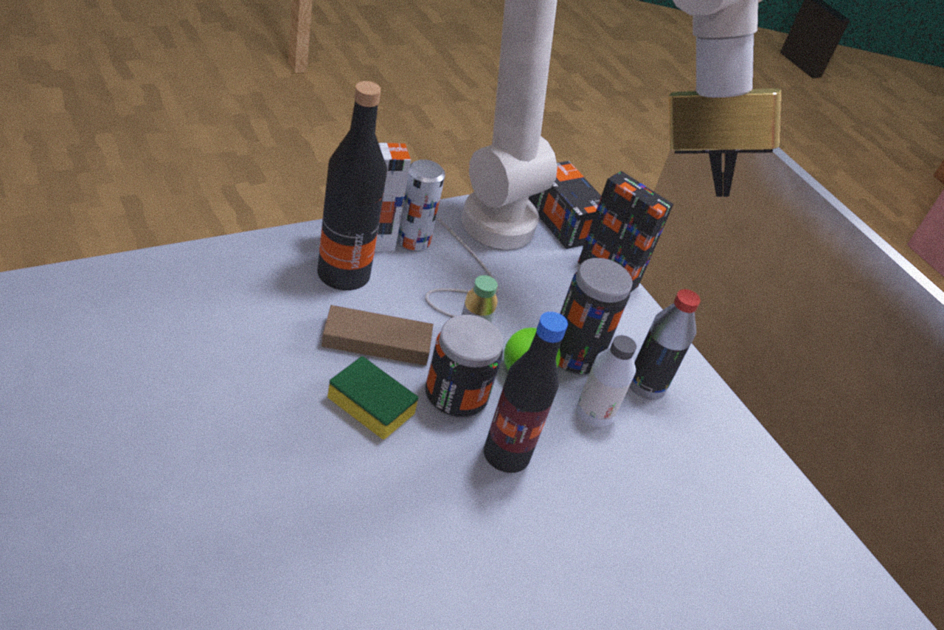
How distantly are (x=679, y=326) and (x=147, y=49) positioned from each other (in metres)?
2.42

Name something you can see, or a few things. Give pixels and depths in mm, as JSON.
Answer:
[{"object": "jar", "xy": [592, 312], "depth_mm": 1192}]

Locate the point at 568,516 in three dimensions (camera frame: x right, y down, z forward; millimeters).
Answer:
(115, 238, 1104)

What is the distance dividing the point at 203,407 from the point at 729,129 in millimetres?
696

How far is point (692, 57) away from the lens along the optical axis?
12.266ft

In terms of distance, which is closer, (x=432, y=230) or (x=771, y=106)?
(x=771, y=106)

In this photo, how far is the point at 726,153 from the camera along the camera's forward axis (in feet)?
3.59

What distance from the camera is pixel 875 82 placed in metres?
3.90

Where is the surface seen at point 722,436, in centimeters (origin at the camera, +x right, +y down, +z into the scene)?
(33.3, 16.2, 124.5)

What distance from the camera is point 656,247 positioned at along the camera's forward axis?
1.80m

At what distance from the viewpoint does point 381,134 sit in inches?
115.36

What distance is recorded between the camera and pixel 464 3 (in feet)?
12.13

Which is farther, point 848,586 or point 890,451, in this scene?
point 890,451

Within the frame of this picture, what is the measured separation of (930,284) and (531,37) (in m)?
0.66

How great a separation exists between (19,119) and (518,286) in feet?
6.26

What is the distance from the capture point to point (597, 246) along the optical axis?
1408 millimetres

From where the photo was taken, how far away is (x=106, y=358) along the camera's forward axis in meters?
1.14

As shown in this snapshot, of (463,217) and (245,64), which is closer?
(463,217)
